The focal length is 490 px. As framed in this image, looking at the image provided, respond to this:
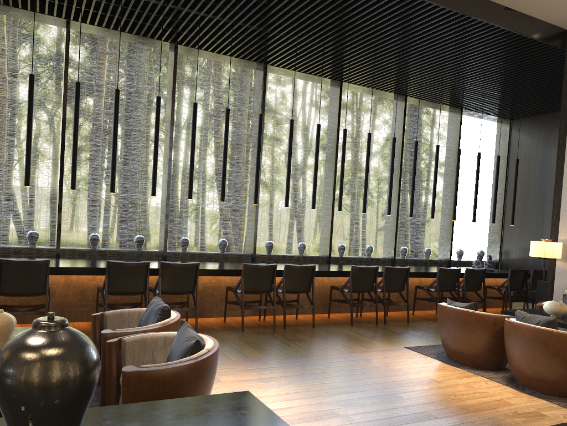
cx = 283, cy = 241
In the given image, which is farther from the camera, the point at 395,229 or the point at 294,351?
the point at 395,229

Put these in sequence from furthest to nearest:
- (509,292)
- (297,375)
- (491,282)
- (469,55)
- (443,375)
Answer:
(491,282) → (509,292) → (469,55) → (443,375) → (297,375)

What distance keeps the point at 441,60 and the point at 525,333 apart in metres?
4.77

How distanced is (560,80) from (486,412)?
6519 millimetres

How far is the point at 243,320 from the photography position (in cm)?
597

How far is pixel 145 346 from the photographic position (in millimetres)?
3141

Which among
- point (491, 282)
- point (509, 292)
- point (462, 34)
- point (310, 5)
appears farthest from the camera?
point (491, 282)

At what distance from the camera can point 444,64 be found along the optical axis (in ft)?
24.7

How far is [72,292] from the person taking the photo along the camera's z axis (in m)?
5.85

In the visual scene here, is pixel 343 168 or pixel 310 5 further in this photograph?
pixel 343 168

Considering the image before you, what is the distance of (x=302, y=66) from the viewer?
8081 millimetres

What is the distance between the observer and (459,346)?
499cm

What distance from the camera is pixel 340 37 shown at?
675cm

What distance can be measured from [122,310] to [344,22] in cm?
459

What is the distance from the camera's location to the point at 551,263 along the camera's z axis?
6.70 m

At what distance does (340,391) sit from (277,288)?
2.55 metres

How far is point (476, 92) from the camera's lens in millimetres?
8896

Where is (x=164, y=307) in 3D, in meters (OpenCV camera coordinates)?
(-0.87, 0.47, 3.57)

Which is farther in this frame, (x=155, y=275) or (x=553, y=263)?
(x=553, y=263)

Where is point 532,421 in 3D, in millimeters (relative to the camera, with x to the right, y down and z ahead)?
(1839, 1323, 3615)

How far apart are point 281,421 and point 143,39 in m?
6.74

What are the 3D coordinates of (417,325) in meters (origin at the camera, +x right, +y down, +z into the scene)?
(1.92, 1.20, 7.02)

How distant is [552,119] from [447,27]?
16.7 feet
